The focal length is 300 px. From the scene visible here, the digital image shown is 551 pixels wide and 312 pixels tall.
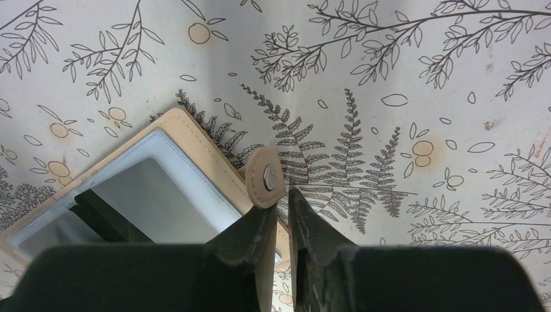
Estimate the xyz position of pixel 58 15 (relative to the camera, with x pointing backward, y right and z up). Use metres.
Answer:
(-0.123, -0.087, 0.056)

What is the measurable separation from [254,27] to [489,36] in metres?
0.087

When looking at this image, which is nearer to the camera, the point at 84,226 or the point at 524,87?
the point at 524,87

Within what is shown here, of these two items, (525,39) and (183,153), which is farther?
(183,153)

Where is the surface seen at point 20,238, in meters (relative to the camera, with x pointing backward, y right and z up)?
(-0.187, -0.156, -0.050)

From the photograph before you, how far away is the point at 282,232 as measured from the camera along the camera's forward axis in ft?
0.538

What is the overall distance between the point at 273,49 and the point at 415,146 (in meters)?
0.074

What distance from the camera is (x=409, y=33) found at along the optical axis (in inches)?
4.37

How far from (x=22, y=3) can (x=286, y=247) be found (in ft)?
0.530

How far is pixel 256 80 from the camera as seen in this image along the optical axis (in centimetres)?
12.6

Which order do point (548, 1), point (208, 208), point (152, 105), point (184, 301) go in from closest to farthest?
point (184, 301) → point (548, 1) → point (152, 105) → point (208, 208)

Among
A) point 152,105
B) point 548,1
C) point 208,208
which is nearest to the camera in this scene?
point 548,1

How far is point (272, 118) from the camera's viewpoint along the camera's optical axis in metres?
0.133

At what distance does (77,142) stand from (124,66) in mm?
51

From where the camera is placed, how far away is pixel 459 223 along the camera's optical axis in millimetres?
148

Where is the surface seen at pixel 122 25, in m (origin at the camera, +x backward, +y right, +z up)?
(-0.122, -0.061, 0.052)

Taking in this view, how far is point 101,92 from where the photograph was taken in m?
0.136

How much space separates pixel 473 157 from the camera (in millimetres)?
131

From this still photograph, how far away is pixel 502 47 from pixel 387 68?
42 mm

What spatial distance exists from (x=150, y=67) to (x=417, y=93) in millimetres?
111

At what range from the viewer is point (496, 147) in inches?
5.01

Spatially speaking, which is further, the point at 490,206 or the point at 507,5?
the point at 490,206

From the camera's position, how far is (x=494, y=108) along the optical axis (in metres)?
0.120
